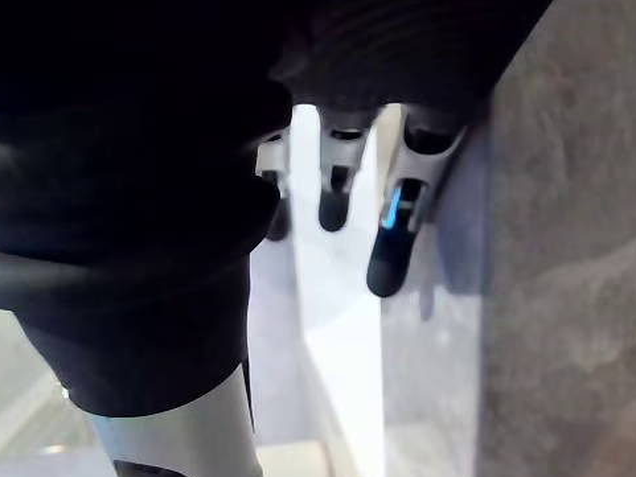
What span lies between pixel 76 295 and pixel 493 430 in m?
0.128

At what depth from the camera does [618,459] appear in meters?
0.128

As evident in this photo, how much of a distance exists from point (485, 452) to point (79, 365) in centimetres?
12.5

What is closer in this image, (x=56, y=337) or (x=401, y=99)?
(x=56, y=337)

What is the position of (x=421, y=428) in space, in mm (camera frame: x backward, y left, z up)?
(-162, -45, -81)

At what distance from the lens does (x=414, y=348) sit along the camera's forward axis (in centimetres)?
15.9

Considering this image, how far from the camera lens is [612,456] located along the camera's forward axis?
5.03 inches

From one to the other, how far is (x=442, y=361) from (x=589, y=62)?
0.097 meters

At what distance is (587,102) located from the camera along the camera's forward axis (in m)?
0.105

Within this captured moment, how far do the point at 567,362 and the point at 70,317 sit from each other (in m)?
0.132

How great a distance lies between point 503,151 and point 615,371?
8.0 centimetres

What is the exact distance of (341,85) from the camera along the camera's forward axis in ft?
0.251

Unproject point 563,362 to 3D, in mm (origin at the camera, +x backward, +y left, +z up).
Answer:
(-119, -76, -38)

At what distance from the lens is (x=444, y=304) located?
0.438ft

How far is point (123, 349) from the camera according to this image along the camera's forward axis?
0.194 ft

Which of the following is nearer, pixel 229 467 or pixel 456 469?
pixel 229 467

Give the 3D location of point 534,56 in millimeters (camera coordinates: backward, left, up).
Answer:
(-102, -53, 44)

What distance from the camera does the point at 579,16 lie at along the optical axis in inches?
3.96

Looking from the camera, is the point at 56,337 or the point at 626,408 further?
the point at 626,408

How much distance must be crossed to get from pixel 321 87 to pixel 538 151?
0.064 m

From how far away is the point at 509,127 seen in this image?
10.6 centimetres

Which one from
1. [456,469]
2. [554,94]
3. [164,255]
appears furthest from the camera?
[456,469]

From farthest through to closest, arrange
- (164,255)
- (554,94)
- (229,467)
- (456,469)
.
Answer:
(456,469) → (554,94) → (229,467) → (164,255)
